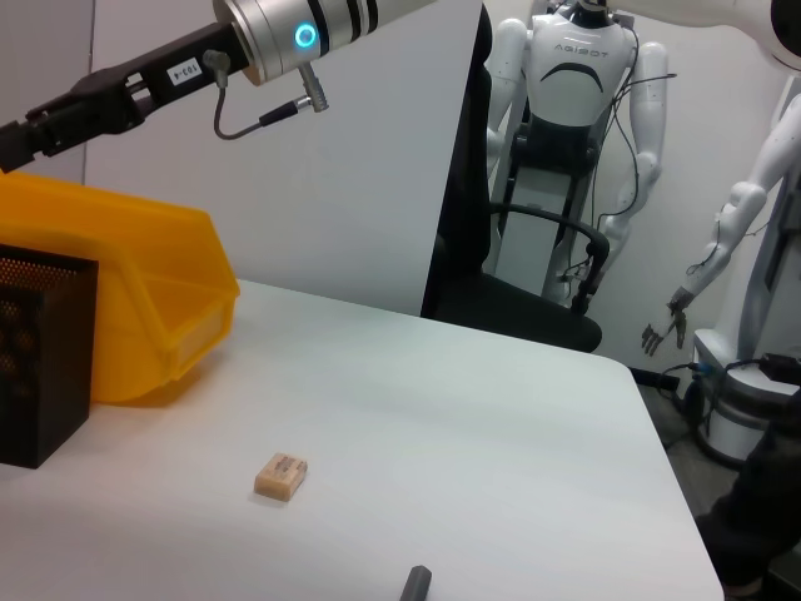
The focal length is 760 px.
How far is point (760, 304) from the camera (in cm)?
247.1
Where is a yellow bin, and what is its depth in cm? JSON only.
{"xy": [168, 291], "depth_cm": 61.5}
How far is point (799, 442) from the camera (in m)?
1.347
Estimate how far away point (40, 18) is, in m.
0.730
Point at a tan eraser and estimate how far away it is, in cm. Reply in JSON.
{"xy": [282, 476], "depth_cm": 45.4}
